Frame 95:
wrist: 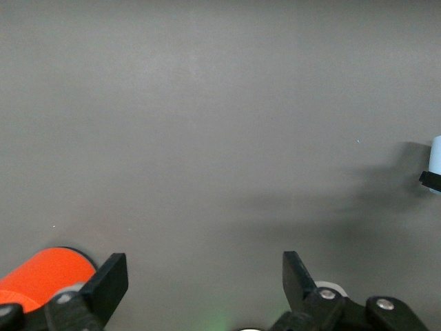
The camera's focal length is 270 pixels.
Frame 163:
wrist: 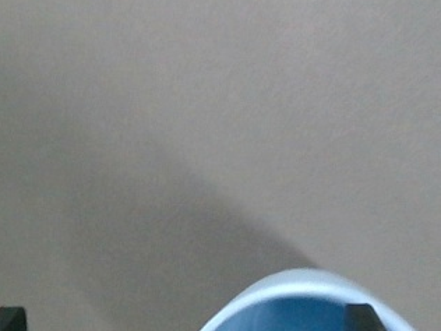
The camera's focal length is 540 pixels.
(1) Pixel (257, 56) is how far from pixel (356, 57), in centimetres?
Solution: That's roughly 4.6 centimetres.
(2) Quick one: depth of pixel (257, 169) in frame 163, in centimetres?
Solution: Somewhere near 25.7 centimetres.
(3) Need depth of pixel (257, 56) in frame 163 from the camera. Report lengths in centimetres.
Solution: 25.7 centimetres or so.
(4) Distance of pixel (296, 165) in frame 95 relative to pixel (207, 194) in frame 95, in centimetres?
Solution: Estimated: 20.8 centimetres.
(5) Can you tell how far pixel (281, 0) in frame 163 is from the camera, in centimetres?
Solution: It's roughly 25.5 centimetres from the lens.
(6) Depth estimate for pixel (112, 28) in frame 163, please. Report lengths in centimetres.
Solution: 26.9 centimetres or so.
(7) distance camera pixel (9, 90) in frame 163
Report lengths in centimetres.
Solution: Roughly 27.9 centimetres.
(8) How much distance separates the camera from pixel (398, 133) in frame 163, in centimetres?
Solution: The depth is 24.6 centimetres.
